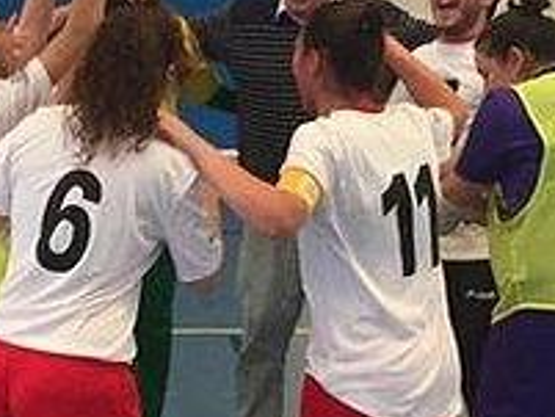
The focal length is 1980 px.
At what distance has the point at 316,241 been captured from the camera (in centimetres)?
452

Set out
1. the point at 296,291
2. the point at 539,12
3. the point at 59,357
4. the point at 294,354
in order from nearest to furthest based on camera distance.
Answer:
1. the point at 59,357
2. the point at 539,12
3. the point at 296,291
4. the point at 294,354

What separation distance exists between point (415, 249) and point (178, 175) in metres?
0.57

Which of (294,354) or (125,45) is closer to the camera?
(125,45)

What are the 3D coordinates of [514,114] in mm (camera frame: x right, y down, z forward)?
(587, -232, 5028)

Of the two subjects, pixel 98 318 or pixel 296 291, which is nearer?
pixel 98 318

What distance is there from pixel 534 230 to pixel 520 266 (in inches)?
3.9

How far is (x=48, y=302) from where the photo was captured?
437 centimetres

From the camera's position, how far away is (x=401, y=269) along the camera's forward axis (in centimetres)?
451

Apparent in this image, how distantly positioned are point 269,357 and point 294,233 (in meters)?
2.57

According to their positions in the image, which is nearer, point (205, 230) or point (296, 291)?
point (205, 230)

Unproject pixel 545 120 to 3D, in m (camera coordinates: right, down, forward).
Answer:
(0.67, -0.22, 5.07)

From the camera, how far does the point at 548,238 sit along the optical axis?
201 inches

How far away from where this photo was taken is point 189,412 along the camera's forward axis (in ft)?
26.8

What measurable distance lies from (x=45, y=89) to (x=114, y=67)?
0.49m

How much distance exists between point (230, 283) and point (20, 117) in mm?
6863

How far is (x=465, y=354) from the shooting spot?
251 inches

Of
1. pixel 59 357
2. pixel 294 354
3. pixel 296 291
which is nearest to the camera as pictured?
pixel 59 357

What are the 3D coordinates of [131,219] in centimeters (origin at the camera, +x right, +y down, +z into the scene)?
(-32, 2, 437)

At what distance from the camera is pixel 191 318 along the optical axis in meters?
10.5

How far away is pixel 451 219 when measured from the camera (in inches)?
227

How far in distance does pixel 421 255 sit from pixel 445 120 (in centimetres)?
78

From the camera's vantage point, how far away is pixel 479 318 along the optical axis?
6.36 meters
